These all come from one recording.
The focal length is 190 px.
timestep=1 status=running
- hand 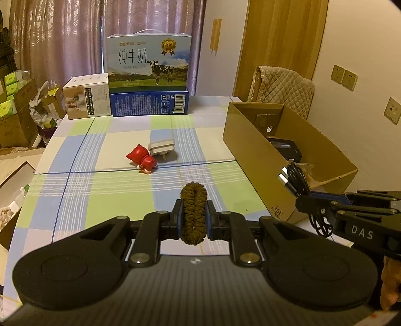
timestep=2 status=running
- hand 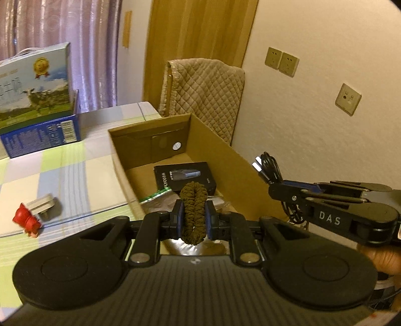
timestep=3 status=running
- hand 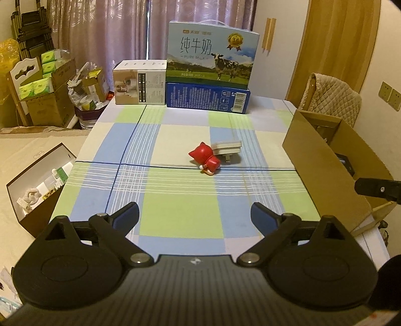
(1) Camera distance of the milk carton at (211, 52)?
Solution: around 48.5 centimeters
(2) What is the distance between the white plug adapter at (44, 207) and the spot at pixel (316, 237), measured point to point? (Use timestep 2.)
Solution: around 41.2 centimeters
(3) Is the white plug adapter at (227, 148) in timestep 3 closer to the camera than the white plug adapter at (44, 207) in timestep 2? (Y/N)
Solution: N
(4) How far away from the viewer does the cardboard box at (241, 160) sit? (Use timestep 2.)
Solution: around 35.1 centimeters
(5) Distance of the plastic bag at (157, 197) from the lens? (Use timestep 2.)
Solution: around 34.6 centimeters
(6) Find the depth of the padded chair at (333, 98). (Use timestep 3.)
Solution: around 69.3 centimeters
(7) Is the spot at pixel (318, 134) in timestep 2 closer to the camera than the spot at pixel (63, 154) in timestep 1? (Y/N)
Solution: N
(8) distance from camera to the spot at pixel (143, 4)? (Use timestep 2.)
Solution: around 53.6 centimeters
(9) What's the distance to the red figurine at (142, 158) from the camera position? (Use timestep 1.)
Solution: around 42.5 centimeters
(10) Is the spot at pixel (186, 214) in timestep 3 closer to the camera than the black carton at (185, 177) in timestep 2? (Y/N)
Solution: Y
